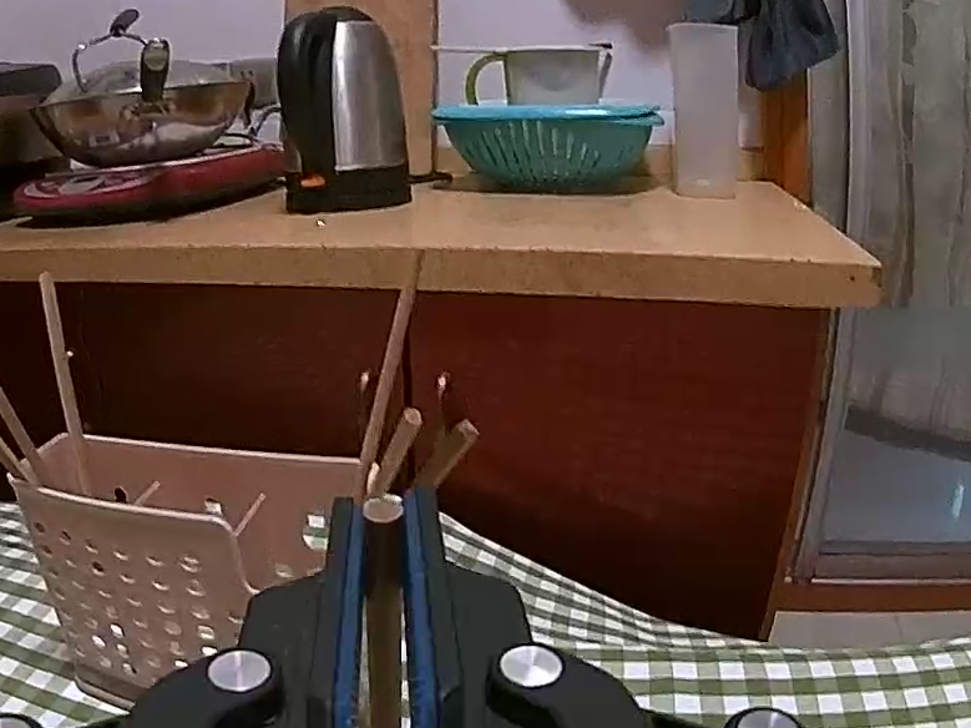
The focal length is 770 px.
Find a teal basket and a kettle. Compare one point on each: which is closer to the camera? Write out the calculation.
Teal basket: pixel (536, 150), depth ≈ 87.2 cm
Kettle: pixel (335, 60), depth ≈ 78.5 cm
Comparison: 78.5 < 87.2
Closer: kettle
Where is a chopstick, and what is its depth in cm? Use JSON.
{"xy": [51, 313], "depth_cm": 40.7}
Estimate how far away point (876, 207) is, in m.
1.19
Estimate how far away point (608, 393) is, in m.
0.64
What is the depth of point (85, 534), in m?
0.34
